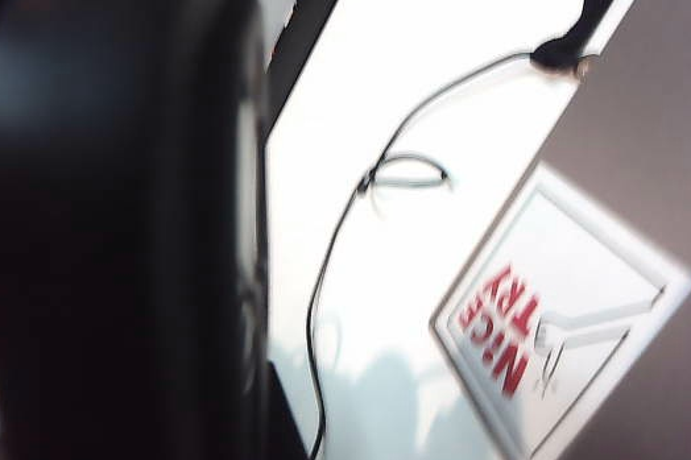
Along the gripper's pointing direction, would the black plug lie beyond a 0.095 metres advance? Return a boolean. Answer: True
Checking alignment with the black plug: does the arm go left or right? Answer: Right
